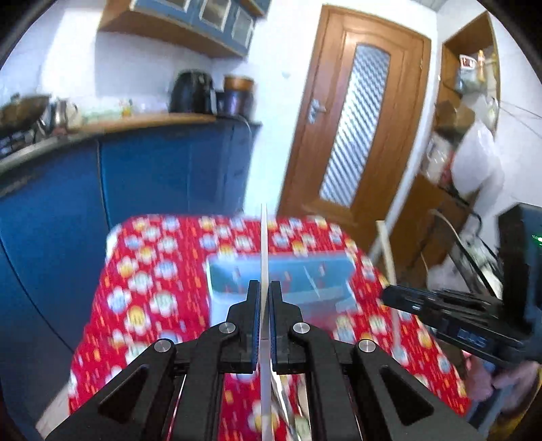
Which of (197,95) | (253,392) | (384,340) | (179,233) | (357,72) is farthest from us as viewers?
(357,72)

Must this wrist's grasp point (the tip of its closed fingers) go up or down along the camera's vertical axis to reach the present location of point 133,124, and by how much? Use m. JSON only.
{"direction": "up", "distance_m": 0.363}

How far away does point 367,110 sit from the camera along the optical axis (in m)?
1.156

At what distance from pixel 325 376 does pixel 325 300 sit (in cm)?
17.1

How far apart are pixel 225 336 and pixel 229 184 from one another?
137.5cm

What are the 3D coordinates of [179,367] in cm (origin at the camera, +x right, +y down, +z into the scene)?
(-3.3, 5.1, 6.3)

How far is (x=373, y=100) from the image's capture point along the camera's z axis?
110.7cm

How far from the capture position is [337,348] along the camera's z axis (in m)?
0.071

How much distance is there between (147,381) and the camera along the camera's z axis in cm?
4.7

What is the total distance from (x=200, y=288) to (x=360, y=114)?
1475 mm

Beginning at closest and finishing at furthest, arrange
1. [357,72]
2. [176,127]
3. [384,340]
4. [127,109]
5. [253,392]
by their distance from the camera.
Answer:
1. [253,392]
2. [384,340]
3. [176,127]
4. [127,109]
5. [357,72]

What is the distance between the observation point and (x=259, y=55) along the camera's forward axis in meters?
1.168

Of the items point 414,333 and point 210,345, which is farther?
point 414,333

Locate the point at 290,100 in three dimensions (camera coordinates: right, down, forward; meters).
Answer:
(0.174, -0.952, 1.291)

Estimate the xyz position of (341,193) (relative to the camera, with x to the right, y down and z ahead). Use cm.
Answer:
(57.0, -29.2, 150.7)

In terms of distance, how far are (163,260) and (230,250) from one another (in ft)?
0.444

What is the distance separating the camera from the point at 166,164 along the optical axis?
2.437 ft

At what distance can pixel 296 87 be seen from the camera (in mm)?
1229

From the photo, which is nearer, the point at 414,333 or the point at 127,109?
the point at 414,333

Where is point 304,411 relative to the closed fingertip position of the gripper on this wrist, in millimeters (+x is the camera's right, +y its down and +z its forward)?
(44, 172, 43)

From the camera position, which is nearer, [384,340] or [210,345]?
[210,345]

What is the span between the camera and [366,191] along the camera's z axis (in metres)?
1.417

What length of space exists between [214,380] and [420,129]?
168.1cm

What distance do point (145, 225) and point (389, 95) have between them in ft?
5.224

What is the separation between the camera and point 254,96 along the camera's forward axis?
134.7cm

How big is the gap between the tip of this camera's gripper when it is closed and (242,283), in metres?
0.131

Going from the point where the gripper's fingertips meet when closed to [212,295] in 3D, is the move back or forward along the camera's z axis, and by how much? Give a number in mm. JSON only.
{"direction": "forward", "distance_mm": 53}
